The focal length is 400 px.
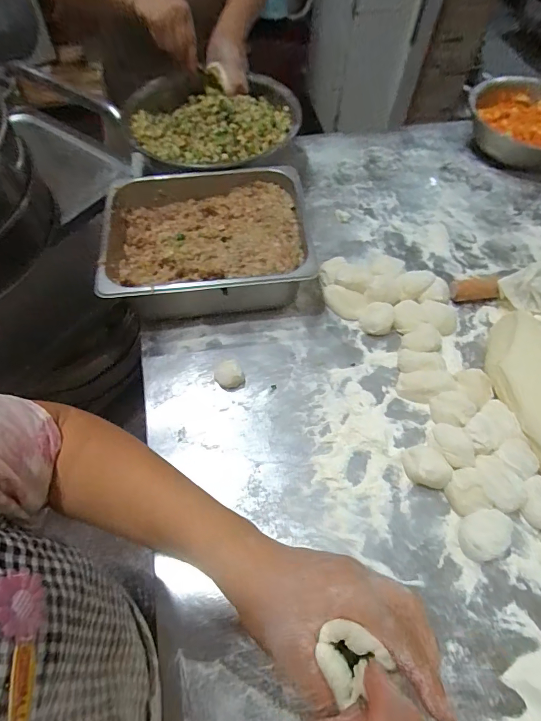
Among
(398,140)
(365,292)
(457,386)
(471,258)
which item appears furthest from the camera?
(398,140)

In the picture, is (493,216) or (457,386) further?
(493,216)

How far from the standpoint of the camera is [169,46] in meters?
0.789

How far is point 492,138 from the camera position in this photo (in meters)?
0.842

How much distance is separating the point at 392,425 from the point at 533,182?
67.9 cm

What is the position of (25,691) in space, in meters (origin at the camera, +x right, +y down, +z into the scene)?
(-0.139, 0.189, 0.214)

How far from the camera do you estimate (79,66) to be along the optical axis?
1670 mm

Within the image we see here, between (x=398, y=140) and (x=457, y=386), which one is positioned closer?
(x=457, y=386)

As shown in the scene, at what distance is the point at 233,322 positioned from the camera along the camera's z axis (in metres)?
0.662

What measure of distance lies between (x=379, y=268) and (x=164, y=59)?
62.1cm

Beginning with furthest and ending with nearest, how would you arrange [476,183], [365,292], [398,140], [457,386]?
[398,140]
[476,183]
[365,292]
[457,386]

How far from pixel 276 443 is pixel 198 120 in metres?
0.611

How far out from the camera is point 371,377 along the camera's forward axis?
60.0 cm

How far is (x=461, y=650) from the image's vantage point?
1.334ft

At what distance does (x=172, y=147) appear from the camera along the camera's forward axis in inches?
29.11

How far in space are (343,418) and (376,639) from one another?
0.361 meters

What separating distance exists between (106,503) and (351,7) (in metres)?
2.190

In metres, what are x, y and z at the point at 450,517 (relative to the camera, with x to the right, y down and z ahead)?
(0.226, 0.198, 0.486)

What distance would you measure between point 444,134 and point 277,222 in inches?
22.30

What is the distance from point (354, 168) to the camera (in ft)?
2.875

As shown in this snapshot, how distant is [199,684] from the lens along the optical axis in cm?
41.1

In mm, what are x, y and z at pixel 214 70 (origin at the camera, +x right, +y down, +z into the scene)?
(-107, -554, 792)

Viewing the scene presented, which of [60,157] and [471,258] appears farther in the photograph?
[60,157]
